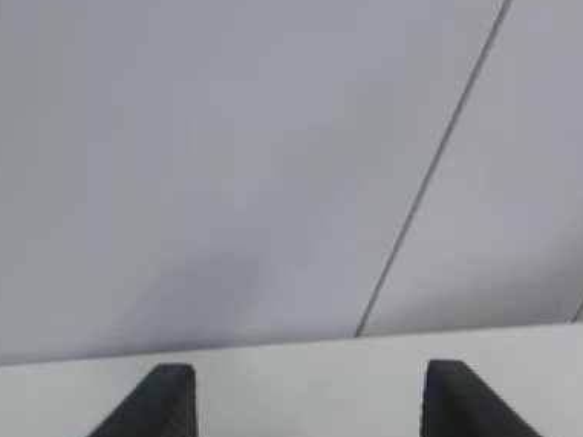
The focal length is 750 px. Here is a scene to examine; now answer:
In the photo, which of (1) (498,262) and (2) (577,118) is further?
(1) (498,262)

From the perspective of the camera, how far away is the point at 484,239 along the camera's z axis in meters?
0.63

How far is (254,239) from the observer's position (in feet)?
1.72

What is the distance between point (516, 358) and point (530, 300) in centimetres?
6.0

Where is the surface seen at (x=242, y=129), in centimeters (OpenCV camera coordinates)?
(-3.0, -5.6, 47.0)

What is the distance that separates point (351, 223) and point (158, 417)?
46.4cm

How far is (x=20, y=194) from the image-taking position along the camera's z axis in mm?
429

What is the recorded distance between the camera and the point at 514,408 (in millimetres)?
616

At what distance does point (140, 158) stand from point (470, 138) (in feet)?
0.82

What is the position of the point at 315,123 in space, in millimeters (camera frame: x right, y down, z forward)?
(16, -62, 491)

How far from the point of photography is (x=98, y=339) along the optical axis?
512 millimetres

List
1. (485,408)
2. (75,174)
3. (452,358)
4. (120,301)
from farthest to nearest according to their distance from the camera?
(452,358) > (120,301) > (75,174) > (485,408)

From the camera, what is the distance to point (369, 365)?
0.61 metres

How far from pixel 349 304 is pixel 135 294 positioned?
18.2 centimetres

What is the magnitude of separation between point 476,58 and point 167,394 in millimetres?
462

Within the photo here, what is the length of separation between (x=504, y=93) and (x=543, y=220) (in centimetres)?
15.4

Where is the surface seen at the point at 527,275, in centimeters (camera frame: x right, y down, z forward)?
(21.5, 5.2, 68.8)

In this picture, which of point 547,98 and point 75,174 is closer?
point 75,174

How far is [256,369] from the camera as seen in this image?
1.870ft

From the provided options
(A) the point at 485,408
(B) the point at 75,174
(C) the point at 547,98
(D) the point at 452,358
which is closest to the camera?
(A) the point at 485,408

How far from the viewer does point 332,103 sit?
0.49 meters

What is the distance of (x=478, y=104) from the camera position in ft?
1.79

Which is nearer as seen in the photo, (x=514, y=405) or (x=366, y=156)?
(x=366, y=156)
